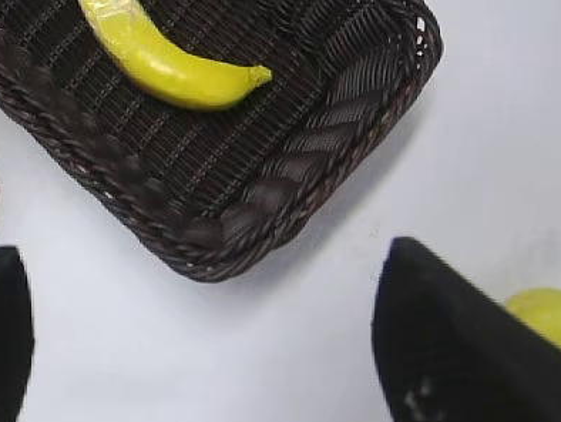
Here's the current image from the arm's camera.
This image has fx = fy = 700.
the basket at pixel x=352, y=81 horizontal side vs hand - right
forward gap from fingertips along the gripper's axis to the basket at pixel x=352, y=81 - 27.5 cm
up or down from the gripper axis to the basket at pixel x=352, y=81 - down
